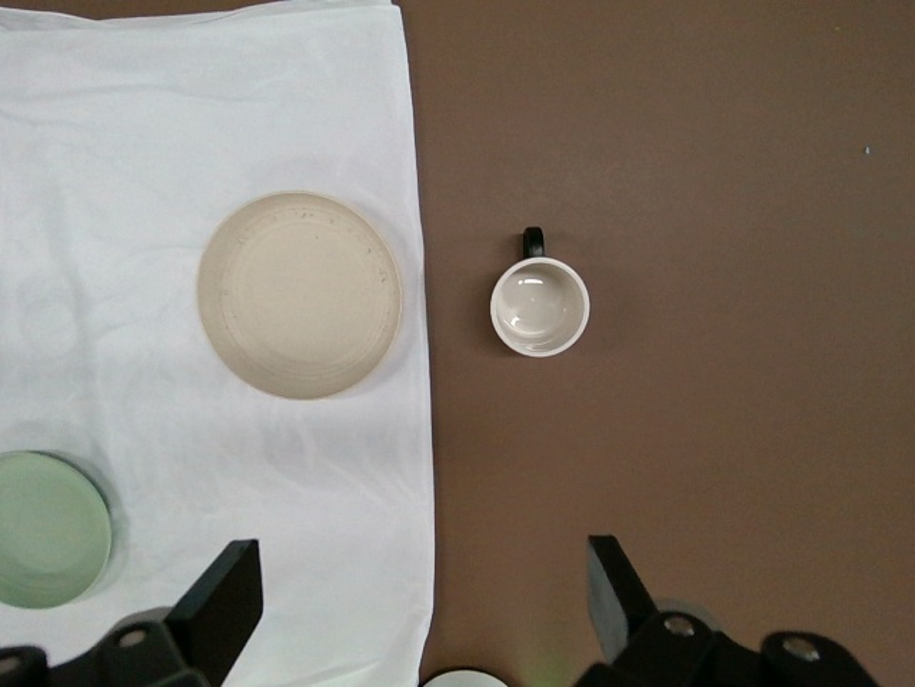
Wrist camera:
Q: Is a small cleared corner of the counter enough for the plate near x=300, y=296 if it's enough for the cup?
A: no
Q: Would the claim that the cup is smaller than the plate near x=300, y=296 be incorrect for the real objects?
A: no
